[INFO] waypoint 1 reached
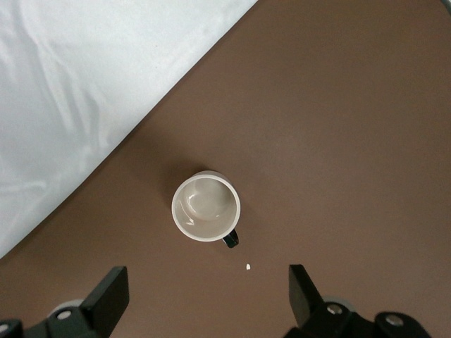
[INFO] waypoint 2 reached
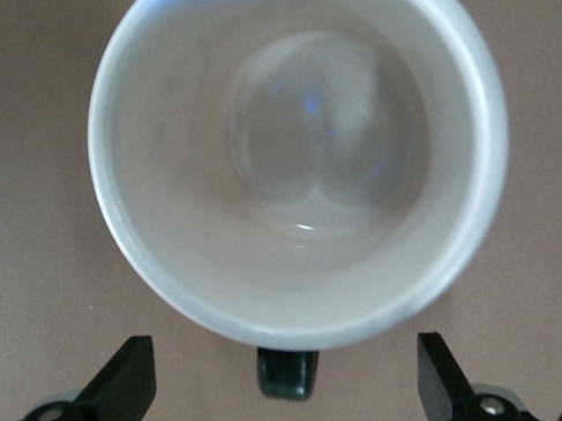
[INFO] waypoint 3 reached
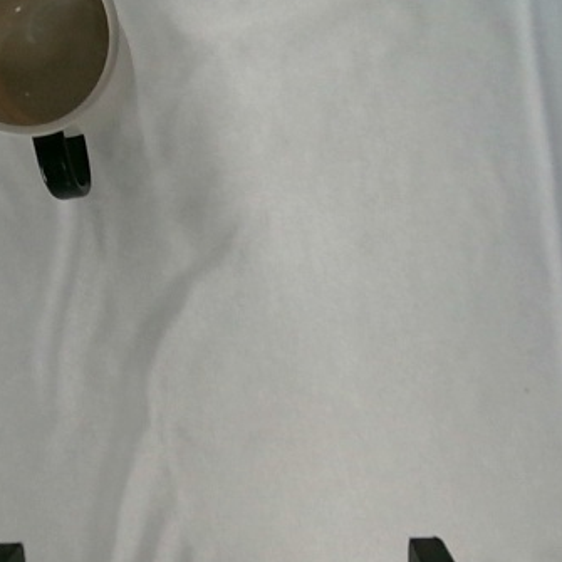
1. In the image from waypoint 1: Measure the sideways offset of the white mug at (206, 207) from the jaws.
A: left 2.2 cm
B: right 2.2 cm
A: left 2.2 cm
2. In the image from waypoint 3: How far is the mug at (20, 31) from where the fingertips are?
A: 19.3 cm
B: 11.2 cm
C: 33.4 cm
C: 33.4 cm
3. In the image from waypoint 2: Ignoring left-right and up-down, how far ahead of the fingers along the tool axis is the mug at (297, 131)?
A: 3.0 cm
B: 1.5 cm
A: 3.0 cm
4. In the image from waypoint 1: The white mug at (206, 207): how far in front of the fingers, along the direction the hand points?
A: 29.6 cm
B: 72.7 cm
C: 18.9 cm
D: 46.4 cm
A: 29.6 cm
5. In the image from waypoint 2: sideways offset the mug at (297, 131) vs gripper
right 0.3 cm
